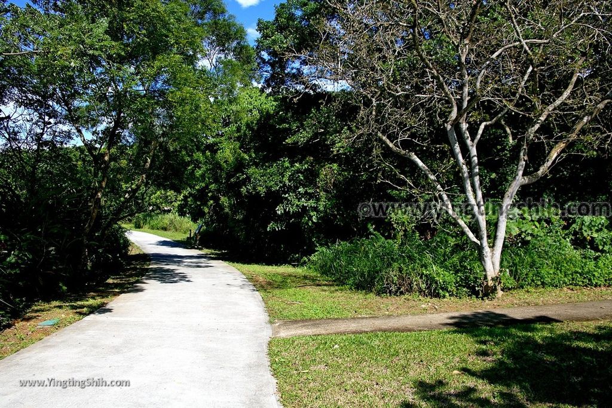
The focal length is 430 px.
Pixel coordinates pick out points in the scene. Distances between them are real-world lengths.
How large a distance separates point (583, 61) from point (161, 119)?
33.1 ft

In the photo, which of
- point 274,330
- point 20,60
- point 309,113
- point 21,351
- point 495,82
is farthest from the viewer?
point 309,113

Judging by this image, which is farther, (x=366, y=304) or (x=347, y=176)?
(x=347, y=176)

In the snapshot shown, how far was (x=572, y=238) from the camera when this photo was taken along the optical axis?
35.3 feet

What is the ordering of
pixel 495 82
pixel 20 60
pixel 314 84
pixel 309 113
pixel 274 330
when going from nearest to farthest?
pixel 274 330, pixel 20 60, pixel 495 82, pixel 314 84, pixel 309 113

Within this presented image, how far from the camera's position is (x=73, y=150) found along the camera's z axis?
11609mm

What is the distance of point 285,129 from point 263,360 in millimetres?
11712

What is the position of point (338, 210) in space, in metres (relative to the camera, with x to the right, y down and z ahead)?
(1.07, 0.22, 14.28)

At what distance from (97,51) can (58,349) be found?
546 centimetres

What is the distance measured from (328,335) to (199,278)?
22.0 ft

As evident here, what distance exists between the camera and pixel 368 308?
8.29 metres

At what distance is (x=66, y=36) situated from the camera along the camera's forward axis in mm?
7859

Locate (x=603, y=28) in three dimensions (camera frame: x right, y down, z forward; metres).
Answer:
(6.05, -3.56, 8.80)

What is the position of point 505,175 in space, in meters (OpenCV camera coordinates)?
(5.38, -0.76, 11.66)

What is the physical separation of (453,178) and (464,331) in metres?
6.72

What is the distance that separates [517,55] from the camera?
10.1 metres

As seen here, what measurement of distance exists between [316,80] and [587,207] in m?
7.67

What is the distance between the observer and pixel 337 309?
324 inches

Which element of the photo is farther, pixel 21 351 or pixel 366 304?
pixel 366 304

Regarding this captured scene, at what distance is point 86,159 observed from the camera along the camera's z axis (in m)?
12.6

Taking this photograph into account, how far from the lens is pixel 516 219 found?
1067 centimetres

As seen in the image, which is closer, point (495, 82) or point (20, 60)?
point (20, 60)

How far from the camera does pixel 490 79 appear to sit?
951cm
